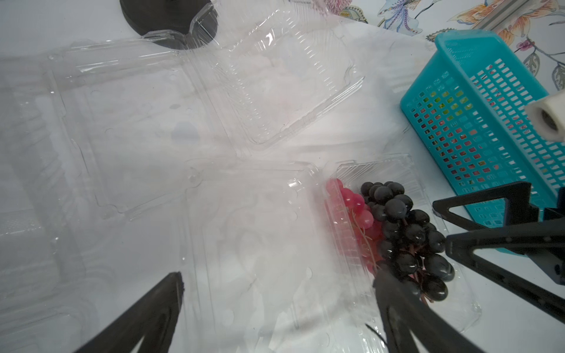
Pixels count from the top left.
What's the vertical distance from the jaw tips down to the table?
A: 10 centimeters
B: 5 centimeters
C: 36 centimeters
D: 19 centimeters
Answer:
A
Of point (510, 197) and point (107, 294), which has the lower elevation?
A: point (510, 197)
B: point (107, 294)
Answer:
B
